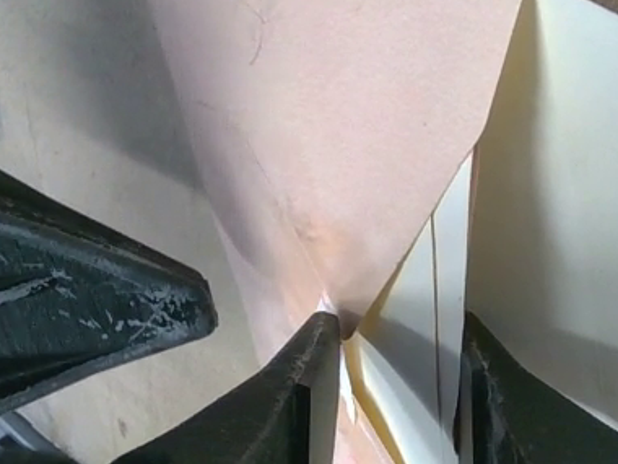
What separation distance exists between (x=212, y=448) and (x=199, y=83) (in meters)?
0.108

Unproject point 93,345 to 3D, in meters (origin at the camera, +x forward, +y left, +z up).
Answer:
(0.164, 0.047, -0.026)

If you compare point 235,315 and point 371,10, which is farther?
point 235,315

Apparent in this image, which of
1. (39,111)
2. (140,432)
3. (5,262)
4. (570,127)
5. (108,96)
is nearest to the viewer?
(570,127)

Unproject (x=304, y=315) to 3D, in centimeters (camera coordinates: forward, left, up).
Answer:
(18.7, 0.1, -2.2)

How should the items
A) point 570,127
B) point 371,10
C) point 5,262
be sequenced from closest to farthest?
point 570,127 → point 371,10 → point 5,262

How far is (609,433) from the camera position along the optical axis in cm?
9.1

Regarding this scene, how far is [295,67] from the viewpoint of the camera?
0.149 meters

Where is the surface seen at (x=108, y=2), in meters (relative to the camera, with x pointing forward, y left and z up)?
(0.190, 0.051, 0.059)

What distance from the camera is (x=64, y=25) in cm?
21.2

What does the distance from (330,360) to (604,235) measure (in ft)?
0.220

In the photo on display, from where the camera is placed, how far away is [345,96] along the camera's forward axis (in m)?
0.142

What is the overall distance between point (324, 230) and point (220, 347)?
8.9cm

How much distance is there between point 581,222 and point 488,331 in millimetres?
33

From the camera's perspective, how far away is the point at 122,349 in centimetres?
16.6

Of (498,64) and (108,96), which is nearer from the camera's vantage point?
(498,64)

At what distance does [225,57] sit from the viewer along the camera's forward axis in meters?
0.165

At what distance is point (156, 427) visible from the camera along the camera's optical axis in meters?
0.321

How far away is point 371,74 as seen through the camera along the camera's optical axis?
0.134 meters

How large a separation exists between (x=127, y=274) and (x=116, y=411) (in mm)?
214

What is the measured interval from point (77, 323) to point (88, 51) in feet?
0.282

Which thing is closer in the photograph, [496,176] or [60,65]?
[496,176]

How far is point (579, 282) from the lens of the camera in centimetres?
11.8
